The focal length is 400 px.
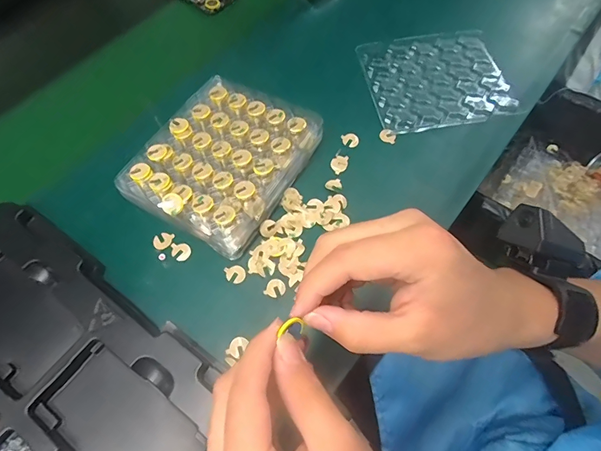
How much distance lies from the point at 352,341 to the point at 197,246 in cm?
21.4

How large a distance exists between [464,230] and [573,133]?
0.318m

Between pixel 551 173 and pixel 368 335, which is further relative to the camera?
pixel 551 173

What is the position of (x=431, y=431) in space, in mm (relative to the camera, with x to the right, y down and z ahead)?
(139, 218, 419)

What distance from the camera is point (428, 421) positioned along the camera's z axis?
424mm

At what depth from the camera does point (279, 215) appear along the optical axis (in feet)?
1.381

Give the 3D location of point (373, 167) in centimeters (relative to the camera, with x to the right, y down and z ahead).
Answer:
(8.3, -6.6, 44.9)

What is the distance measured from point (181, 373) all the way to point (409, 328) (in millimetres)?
195

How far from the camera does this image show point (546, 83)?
487 millimetres

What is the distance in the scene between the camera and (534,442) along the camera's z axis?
13.84 inches

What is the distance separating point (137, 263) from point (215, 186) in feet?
0.351

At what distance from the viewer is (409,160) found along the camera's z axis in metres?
0.449

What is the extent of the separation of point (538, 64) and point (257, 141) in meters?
0.381

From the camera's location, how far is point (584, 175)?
2.322 ft

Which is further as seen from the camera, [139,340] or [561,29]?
[561,29]

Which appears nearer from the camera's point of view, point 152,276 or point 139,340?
point 139,340

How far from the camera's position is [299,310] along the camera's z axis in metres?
0.232

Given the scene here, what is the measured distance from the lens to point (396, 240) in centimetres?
21.5

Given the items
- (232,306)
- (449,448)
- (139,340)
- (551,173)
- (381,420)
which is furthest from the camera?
(551,173)

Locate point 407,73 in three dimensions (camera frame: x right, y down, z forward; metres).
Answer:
(0.132, -0.186, 0.487)

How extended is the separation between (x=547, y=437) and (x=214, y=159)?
1.330 feet

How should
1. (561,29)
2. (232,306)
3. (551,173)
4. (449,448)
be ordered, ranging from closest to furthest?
(232,306), (449,448), (561,29), (551,173)

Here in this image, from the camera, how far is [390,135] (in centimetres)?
45.4
